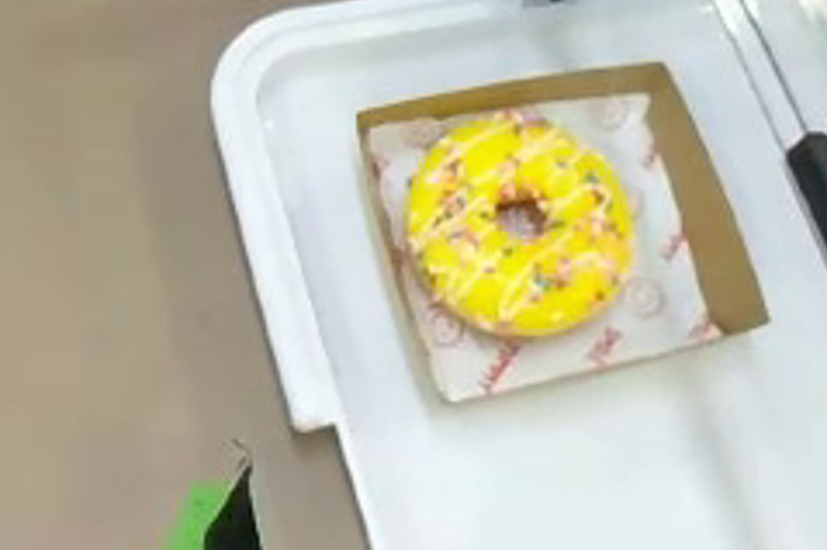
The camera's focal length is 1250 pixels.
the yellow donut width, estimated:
9.0cm
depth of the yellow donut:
50.1cm
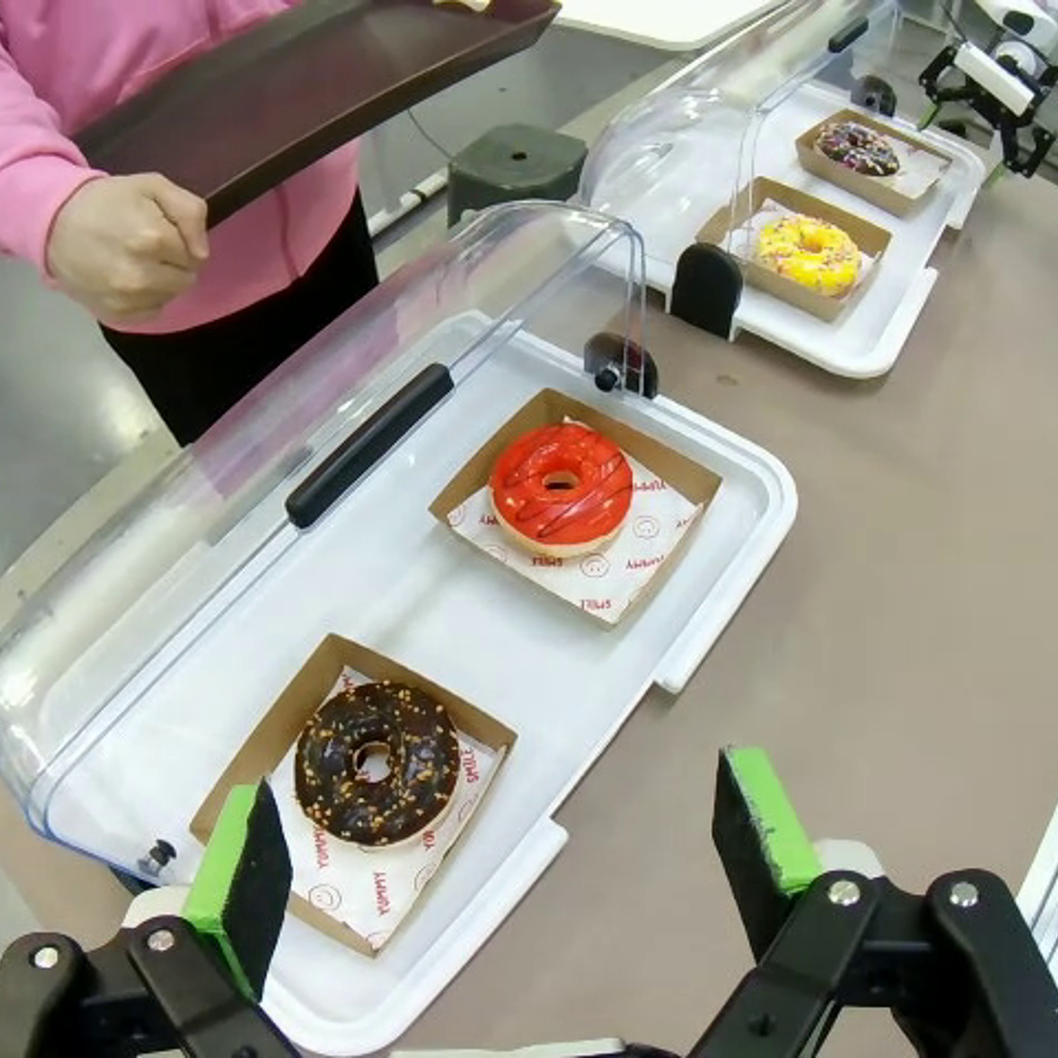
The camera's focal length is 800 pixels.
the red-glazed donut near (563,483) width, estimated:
8.8cm
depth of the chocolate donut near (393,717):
42.2cm
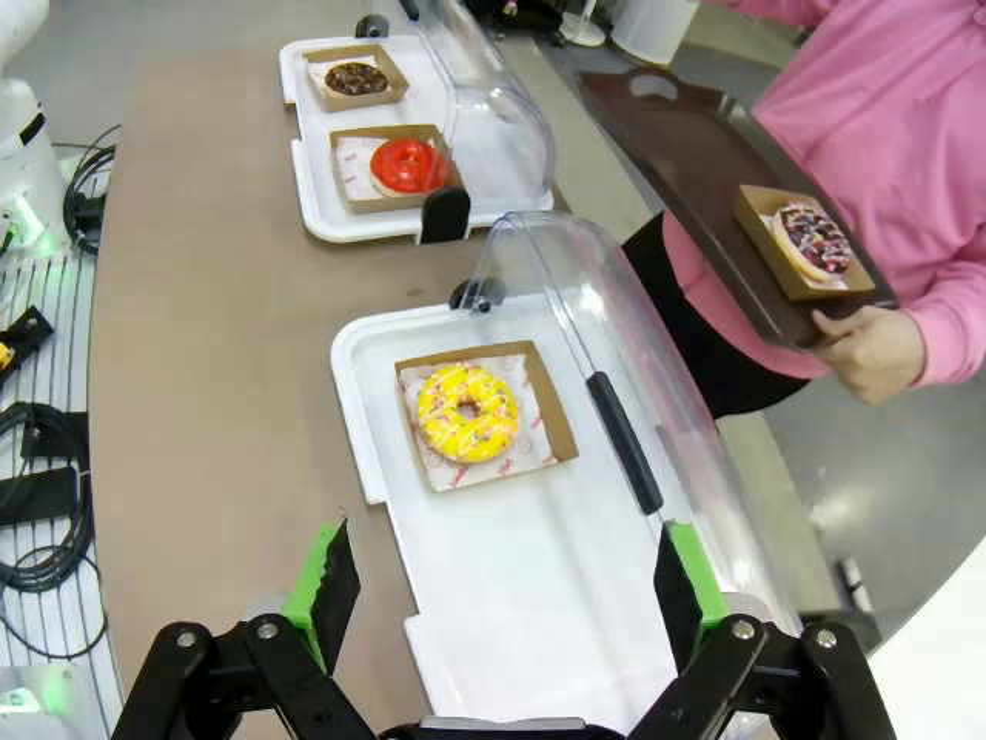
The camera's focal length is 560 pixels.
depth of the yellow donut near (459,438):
48.2cm
